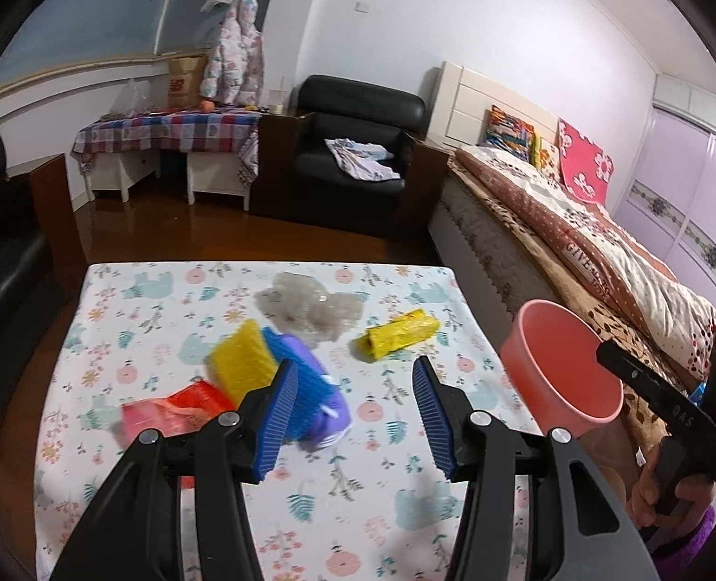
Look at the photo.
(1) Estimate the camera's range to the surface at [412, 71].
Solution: 146.4 centimetres
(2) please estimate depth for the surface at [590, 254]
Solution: 53.3 centimetres
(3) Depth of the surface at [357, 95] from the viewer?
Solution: 144.5 centimetres
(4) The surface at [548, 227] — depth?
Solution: 66.9 centimetres
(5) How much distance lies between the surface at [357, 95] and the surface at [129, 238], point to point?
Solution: 150.5 centimetres
